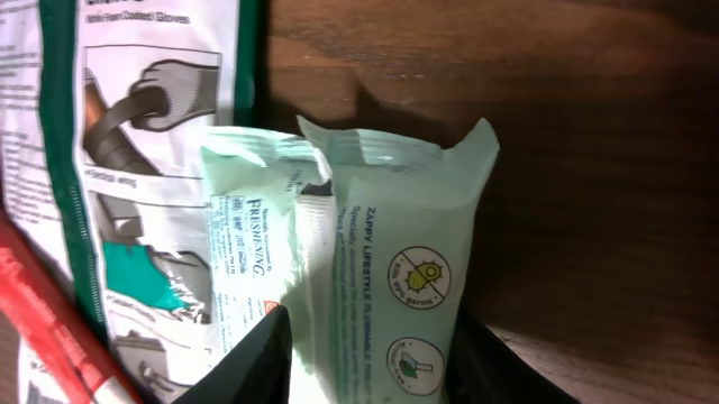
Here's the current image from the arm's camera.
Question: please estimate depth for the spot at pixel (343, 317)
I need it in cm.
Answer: 8.3cm.

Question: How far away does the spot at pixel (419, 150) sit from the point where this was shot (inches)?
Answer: 3.5in.

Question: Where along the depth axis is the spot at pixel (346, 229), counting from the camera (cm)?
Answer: 8.1cm.

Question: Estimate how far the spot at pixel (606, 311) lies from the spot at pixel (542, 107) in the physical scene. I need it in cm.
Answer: 5.1cm.

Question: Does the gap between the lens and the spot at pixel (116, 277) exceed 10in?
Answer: Nope.

